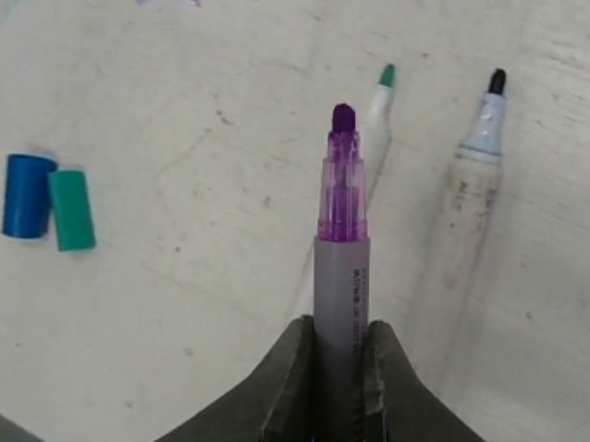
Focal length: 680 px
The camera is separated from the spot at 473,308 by 21 cm.
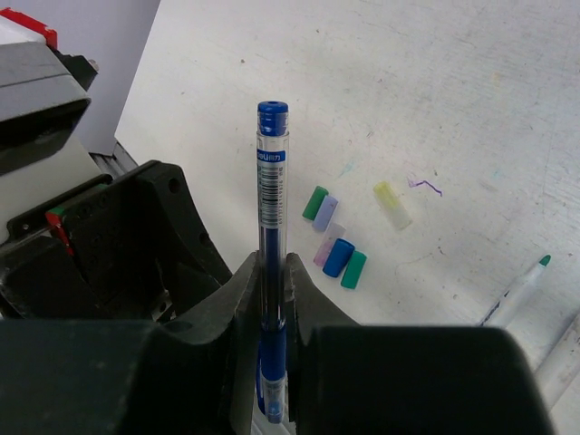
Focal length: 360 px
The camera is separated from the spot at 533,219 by 22 cm.
